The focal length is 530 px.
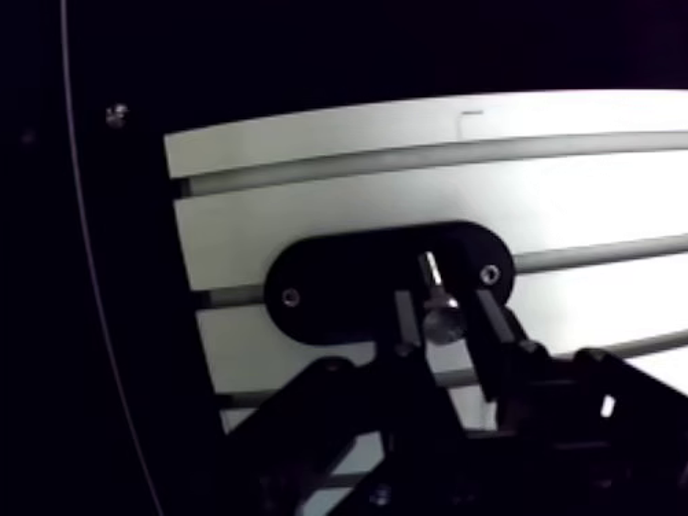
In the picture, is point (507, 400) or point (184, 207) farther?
point (184, 207)

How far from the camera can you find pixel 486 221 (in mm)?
217

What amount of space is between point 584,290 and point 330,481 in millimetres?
154

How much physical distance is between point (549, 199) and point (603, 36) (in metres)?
0.081

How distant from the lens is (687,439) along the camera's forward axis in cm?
9.5

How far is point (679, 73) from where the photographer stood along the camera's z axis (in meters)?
0.202

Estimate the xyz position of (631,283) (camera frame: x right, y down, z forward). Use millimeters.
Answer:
(135, 12, 221)

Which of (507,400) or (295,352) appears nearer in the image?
(507,400)

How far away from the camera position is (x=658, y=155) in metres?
0.209

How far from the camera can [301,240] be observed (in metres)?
0.216

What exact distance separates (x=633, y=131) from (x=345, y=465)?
0.208 meters

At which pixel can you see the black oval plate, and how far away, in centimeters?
[319, 282], 21.2 centimeters

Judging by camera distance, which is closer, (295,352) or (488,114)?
(488,114)

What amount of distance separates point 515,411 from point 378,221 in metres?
0.111

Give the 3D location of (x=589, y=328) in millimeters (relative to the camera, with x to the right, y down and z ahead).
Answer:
(115, 33, 226)

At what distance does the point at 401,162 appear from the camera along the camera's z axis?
0.715ft

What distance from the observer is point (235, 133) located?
0.698 feet

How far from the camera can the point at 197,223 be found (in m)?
0.220
